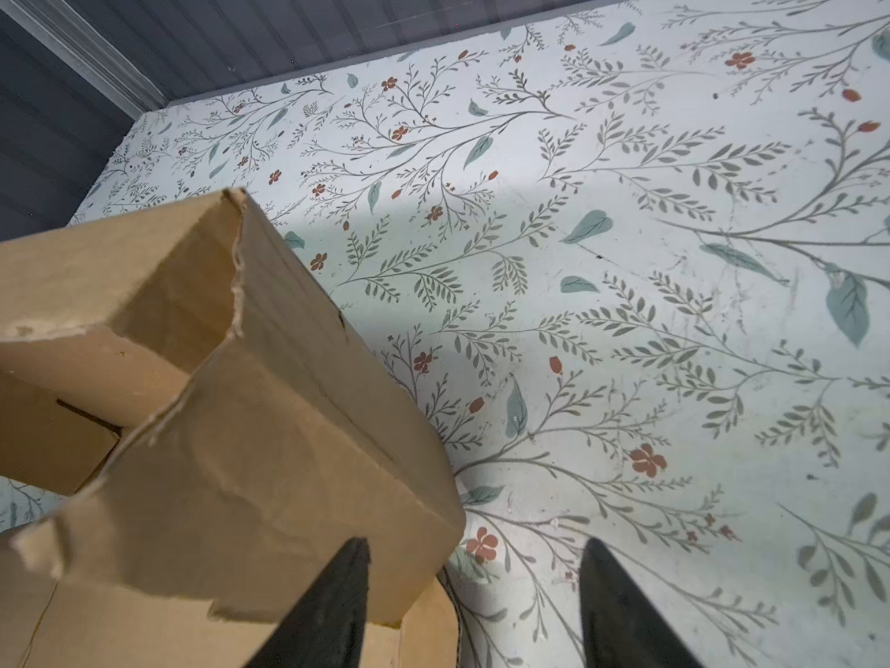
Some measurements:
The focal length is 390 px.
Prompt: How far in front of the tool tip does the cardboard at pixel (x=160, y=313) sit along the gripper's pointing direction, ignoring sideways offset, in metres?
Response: 0.022 metres in the pointing direction.

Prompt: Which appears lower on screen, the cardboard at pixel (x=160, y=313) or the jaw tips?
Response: The jaw tips are lower in the image.

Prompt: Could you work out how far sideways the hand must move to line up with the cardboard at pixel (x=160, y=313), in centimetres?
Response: Close to 7.1 centimetres to the left.

